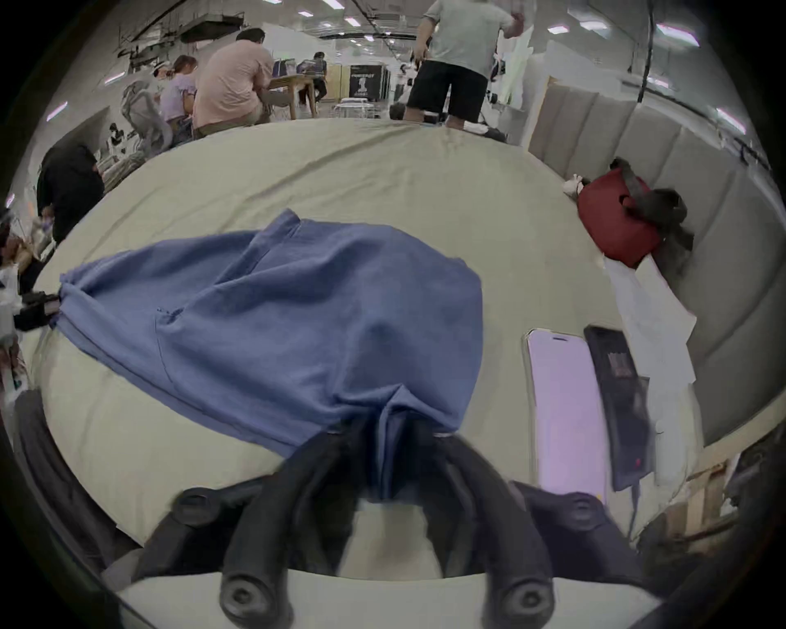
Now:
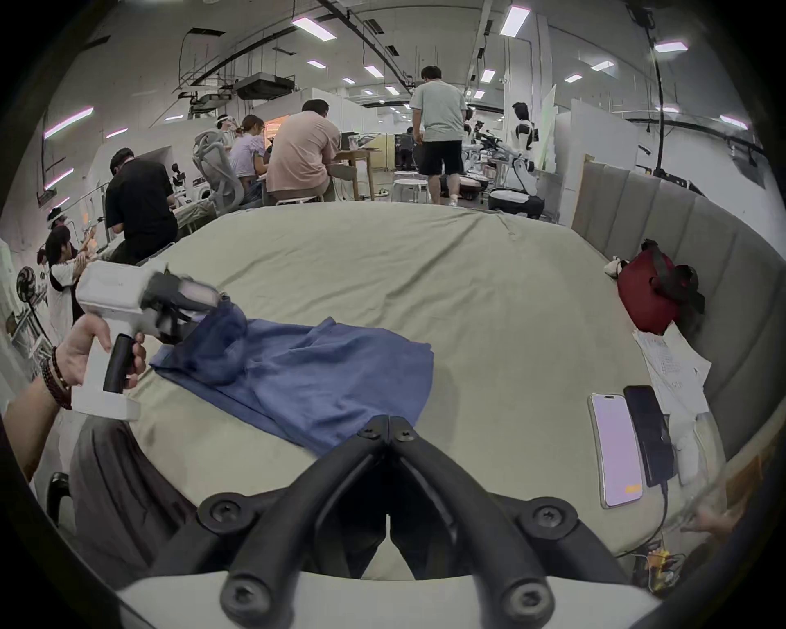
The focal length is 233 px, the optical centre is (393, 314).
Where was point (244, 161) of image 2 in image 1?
[173, 102]
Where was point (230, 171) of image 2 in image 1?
[158, 115]
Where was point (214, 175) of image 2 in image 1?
[143, 123]
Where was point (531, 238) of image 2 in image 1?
[471, 148]
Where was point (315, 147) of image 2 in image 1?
[244, 75]
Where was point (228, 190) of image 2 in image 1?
[157, 135]
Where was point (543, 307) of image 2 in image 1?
[463, 206]
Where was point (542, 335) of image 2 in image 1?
[452, 236]
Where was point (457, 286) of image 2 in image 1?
[342, 181]
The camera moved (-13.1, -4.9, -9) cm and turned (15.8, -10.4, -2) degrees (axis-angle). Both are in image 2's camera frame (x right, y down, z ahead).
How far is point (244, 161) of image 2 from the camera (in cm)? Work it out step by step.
In image 1: (173, 102)
Lens distortion: too large to triangulate
Estimated depth ≈ 135.3 cm
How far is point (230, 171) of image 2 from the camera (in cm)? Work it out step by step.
In image 1: (158, 115)
Lens distortion: too large to triangulate
Estimated depth ≈ 124.9 cm
